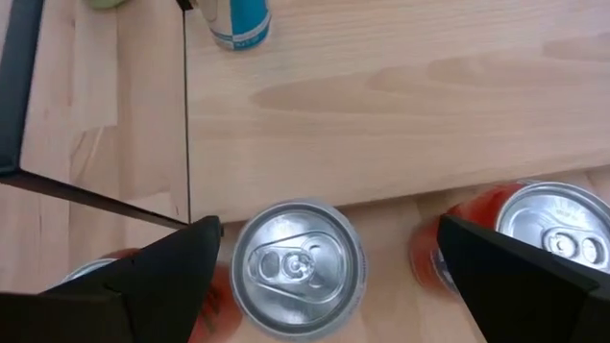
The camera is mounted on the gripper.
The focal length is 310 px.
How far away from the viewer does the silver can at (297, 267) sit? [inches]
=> Depth: 5.1 in.
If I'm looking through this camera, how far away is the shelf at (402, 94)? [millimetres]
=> Close to 242 mm.
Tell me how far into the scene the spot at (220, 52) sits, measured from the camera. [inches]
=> Somewhere near 10.3 in.
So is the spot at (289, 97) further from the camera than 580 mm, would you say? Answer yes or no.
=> No
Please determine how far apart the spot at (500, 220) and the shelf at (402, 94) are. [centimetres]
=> Estimated: 13.6 cm.
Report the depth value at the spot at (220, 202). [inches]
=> About 8.6 in.
